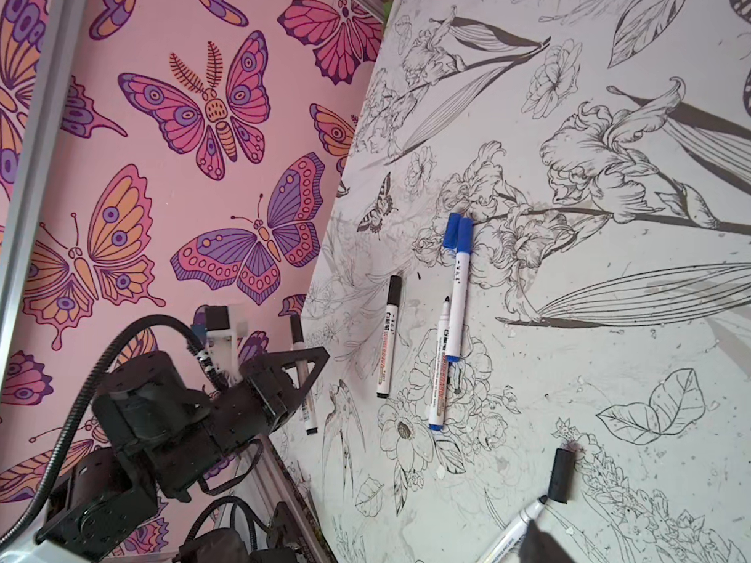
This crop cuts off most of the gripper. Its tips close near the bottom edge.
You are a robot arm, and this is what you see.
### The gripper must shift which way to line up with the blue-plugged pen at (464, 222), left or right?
right

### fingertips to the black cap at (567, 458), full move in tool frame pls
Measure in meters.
right 0.137 metres, then down 0.131 metres, then forward 0.164 metres

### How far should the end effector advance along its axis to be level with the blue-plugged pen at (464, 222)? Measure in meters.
0.360 metres

